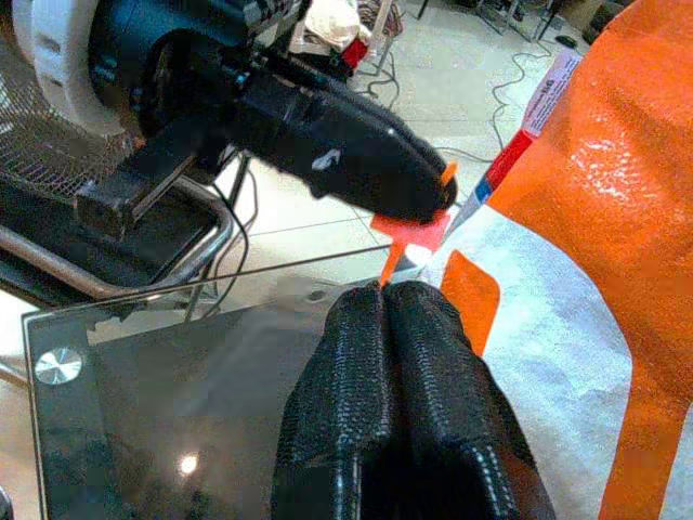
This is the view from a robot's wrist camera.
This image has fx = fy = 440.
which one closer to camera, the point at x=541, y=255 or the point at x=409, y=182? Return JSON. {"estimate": "point at x=409, y=182"}
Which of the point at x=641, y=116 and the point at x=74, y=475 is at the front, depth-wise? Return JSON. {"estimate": "point at x=641, y=116"}
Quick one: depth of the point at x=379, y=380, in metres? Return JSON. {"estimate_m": 0.063}
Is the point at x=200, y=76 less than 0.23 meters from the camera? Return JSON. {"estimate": true}
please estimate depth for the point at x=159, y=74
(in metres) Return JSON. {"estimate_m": 0.113}
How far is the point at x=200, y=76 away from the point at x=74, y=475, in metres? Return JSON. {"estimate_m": 0.287}
